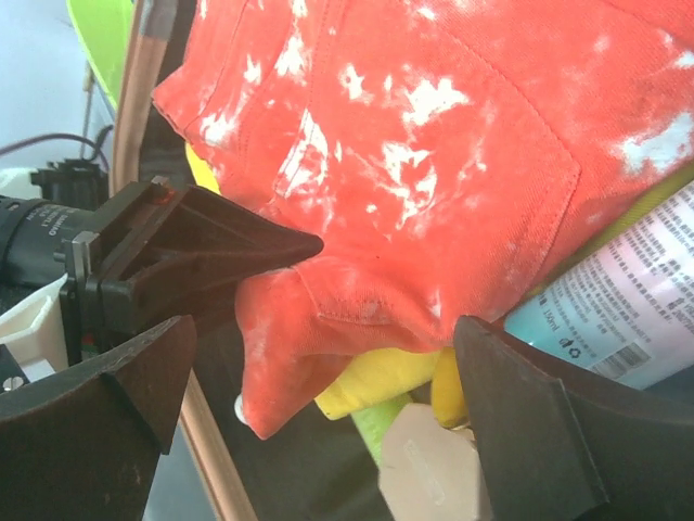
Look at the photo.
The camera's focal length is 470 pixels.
<question>Relative to the gripper, is the red garment seen at (442, 130) on the right?</question>
<answer>Yep</answer>
<question>To end up at the bottle, does the red garment seen at (442, 130) have to move farther from the camera or closer to it?</question>
<answer>closer</answer>
<question>Are my jaws positioned on the left of the bottle?</question>
<answer>Yep</answer>
<question>in the photo, does the bottle have to go down or up to get to the red garment seen at (442, 130)?</question>
<answer>up</answer>
